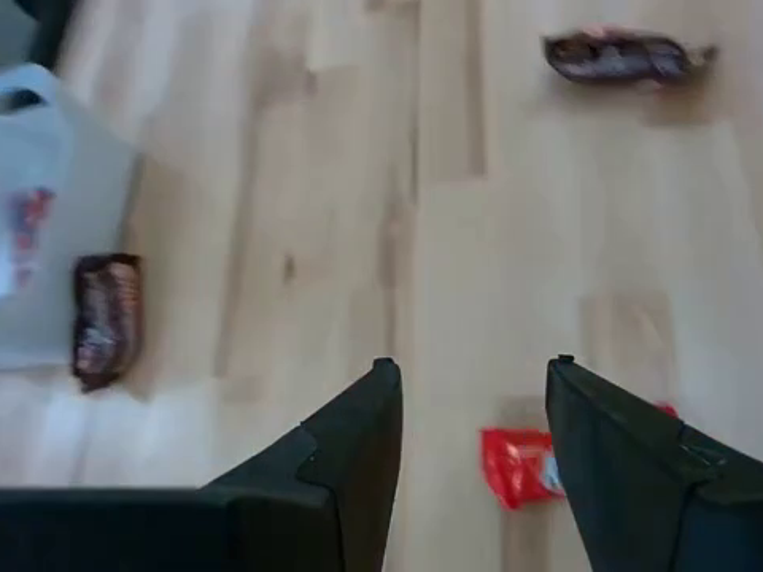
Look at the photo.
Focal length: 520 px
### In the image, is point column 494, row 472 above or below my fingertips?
Below.

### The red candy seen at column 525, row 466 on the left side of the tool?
No.

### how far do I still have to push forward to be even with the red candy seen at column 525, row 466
92 mm.

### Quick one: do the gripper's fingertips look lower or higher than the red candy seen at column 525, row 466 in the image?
Higher.

